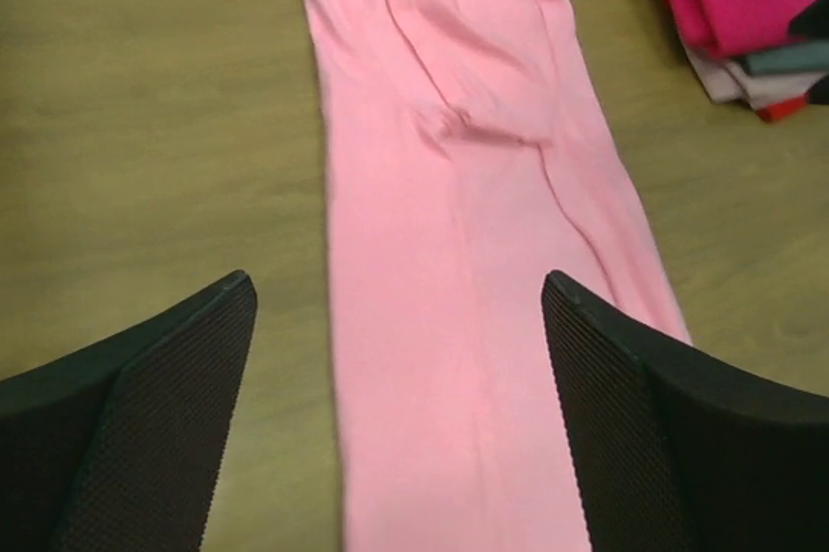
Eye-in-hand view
1. How far ahead of the fingertips, in the direction they point, is the pink cloth seen at 479,179? No need to be exact.
Measured along the approach axis, the fingertips are short of the pink cloth seen at 479,179 by 0.24m.
2. Does aligning the hand with the pink cloth seen at 479,179 involve moving right? Return a boolean.
True
